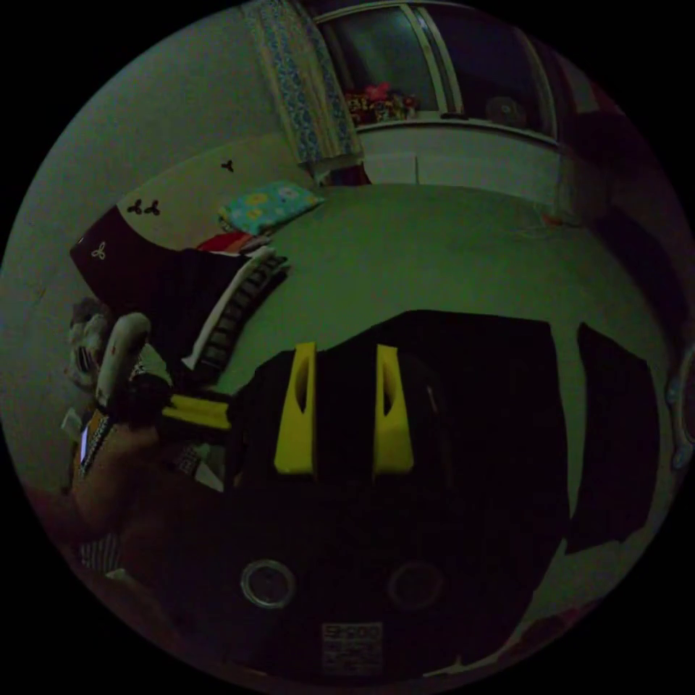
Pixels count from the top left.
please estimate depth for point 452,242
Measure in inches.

22.4 in

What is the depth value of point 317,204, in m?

1.202 m

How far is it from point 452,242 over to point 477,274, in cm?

20.3 cm

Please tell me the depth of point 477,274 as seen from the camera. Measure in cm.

44.9 cm

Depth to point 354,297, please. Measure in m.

0.494 m

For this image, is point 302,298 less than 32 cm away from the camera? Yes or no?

no

